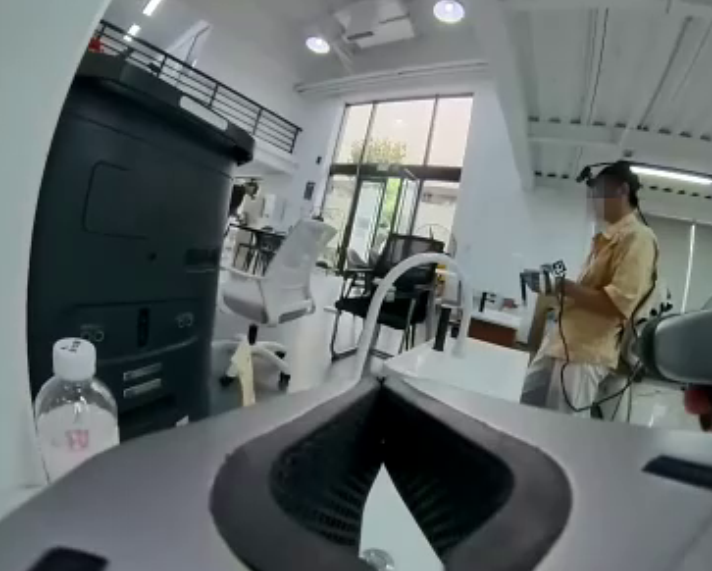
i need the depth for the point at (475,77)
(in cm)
409.3 cm
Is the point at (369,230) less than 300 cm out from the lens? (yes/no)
no
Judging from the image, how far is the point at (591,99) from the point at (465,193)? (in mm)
2701 mm
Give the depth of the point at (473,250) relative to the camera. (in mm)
4496 mm
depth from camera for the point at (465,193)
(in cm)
448.6 cm
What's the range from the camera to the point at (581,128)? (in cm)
227.6 cm
